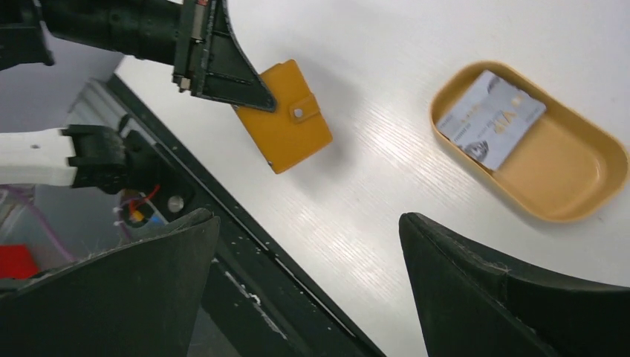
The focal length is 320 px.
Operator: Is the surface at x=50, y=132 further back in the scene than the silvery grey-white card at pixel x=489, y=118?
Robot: Yes.
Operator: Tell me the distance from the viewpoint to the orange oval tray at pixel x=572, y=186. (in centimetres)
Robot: About 33.5 centimetres.
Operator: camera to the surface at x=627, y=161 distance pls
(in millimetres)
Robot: Roughly 291 millimetres.
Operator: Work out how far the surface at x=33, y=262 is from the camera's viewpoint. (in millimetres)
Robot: The surface at x=33, y=262 sits about 650 millimetres away.
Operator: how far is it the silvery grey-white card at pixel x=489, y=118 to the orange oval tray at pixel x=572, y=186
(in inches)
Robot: Looks like 4.3 inches.
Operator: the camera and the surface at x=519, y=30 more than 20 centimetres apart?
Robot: Yes.
